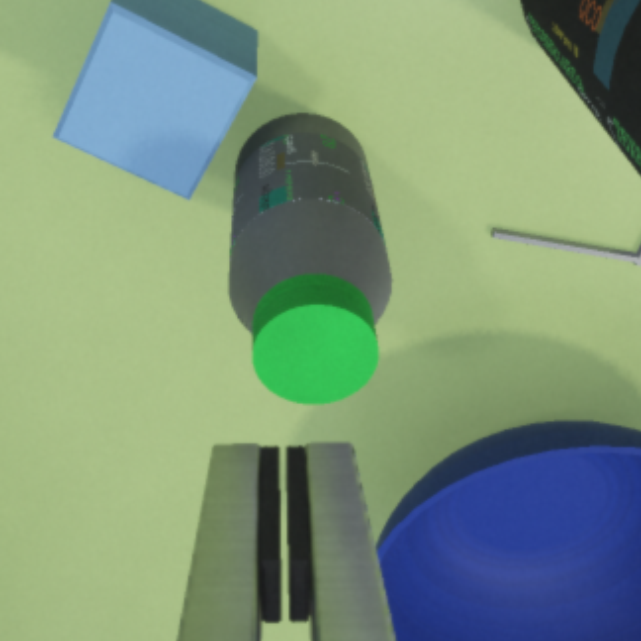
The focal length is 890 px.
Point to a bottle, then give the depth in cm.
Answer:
(307, 258), 21.5 cm

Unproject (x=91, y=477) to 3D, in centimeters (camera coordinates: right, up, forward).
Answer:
(-9.4, -6.5, 36.2)

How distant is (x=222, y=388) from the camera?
33.8 centimetres

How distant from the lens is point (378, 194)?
29.2 centimetres

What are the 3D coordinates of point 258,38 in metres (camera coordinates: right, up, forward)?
(-0.018, 0.083, 0.259)

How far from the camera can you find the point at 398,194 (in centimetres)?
29.3

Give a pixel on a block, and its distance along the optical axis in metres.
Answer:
(161,84), 0.224 metres

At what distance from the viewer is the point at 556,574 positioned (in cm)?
39.8

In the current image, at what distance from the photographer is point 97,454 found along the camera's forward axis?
35.4 cm

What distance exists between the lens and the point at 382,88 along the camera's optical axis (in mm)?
271

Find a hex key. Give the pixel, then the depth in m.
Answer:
(588, 248), 0.305 m

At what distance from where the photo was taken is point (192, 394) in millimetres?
339

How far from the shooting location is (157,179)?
240 mm

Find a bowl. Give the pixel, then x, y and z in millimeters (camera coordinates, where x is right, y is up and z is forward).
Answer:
(568, 560), at (108, -104, 397)
